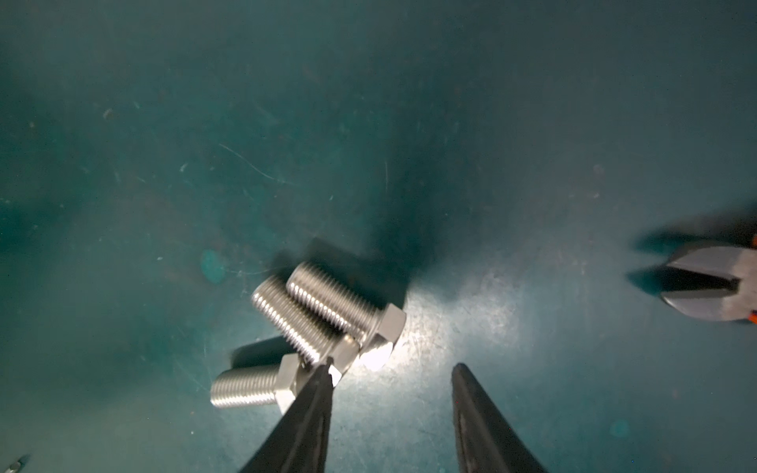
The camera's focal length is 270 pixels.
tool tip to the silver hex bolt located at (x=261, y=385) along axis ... 0.7 in
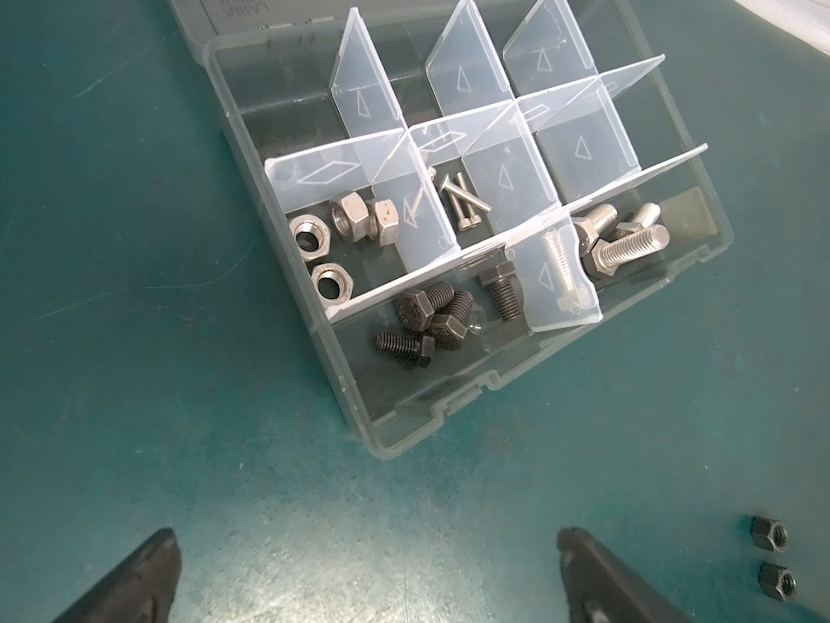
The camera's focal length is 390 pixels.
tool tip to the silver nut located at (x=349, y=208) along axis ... 6.0 in
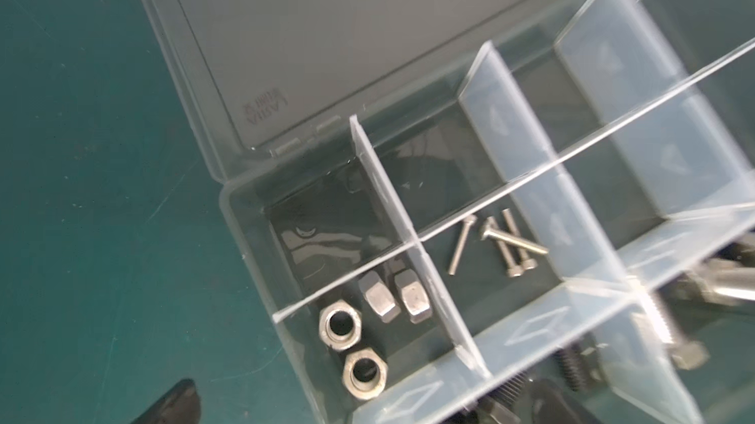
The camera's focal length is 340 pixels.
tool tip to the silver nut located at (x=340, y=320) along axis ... 3.6 in
